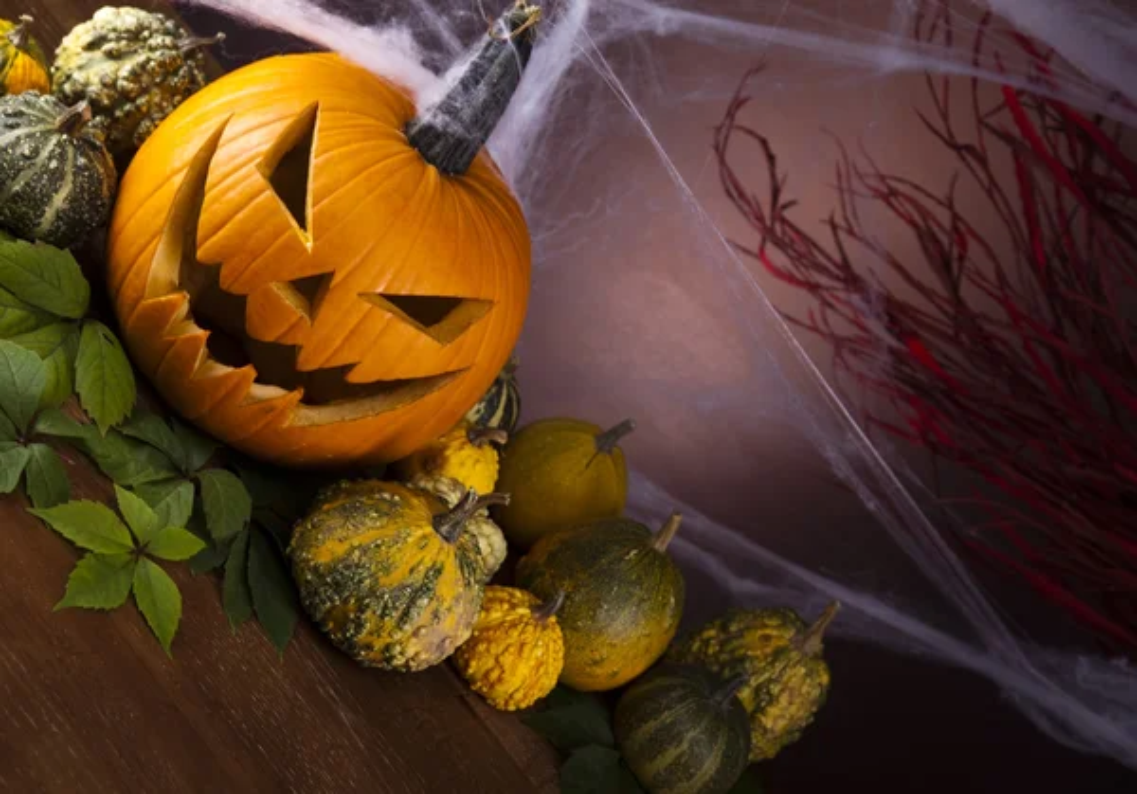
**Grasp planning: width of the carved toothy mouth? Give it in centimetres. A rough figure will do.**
18 cm wide.

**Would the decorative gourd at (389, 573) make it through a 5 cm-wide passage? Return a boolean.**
False

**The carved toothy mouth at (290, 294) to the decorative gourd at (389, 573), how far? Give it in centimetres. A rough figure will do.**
It comes to 17 cm.

